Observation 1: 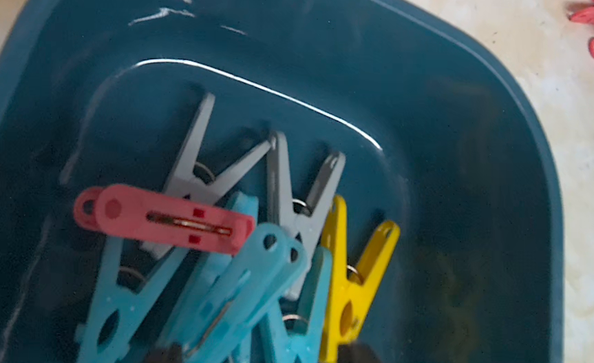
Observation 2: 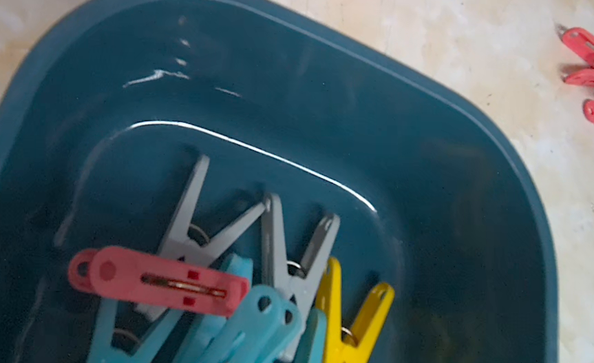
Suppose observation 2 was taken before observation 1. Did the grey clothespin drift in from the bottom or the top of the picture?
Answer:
the bottom
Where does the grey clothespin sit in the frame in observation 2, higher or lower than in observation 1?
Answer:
lower
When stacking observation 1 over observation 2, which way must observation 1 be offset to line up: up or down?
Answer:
down
